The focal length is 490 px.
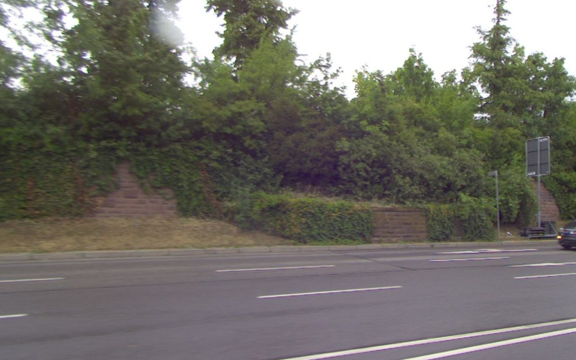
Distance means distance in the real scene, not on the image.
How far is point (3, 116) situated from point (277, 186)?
896cm

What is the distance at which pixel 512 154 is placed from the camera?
924 inches

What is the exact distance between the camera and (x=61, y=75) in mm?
15033

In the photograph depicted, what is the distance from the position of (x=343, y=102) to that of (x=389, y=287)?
41.0ft

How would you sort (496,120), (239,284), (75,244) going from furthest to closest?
(496,120)
(75,244)
(239,284)

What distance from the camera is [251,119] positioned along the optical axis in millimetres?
18125

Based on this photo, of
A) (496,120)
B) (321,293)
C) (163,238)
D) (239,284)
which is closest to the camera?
(321,293)

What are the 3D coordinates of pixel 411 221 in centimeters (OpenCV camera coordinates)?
(468, 150, 1817)

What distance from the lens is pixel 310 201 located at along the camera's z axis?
1658 centimetres

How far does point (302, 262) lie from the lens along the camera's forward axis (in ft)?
41.2

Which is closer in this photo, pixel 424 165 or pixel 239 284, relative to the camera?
pixel 239 284

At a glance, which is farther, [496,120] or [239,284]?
[496,120]

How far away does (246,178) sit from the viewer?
18270mm

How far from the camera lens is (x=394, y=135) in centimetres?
1981

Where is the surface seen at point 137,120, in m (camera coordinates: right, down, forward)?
(-4.84, -1.84, 16.46)

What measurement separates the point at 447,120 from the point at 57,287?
18315mm

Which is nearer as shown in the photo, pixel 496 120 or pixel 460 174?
pixel 460 174

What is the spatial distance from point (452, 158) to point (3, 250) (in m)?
16.2

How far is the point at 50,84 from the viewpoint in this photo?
15461 mm

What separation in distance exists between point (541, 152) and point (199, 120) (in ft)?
47.9

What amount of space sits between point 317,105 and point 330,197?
13.0 ft

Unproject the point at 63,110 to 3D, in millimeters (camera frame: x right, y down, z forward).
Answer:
(-7249, -2157, 16759)

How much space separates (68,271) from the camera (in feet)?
35.5
